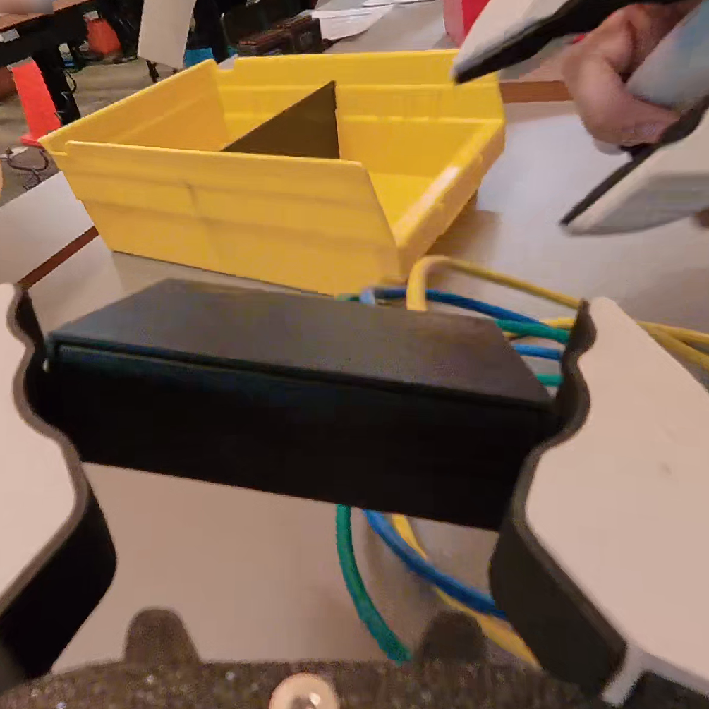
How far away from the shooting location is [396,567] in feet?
0.767

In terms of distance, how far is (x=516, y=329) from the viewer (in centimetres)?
31.1

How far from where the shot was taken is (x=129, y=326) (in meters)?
0.098

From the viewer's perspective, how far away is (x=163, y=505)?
0.876ft

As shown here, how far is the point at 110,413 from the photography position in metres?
0.095

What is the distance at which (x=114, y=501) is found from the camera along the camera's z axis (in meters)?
0.272

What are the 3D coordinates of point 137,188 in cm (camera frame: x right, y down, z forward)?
(-15.8, -12.0, 39.0)

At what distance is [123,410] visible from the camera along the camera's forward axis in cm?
9.4

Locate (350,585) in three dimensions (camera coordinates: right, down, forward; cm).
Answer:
(-0.3, 8.5, 21.6)

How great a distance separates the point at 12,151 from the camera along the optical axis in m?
3.039

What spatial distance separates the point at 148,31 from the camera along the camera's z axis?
3.012m

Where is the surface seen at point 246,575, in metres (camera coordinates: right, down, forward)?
(-0.046, 0.090, 0.237)
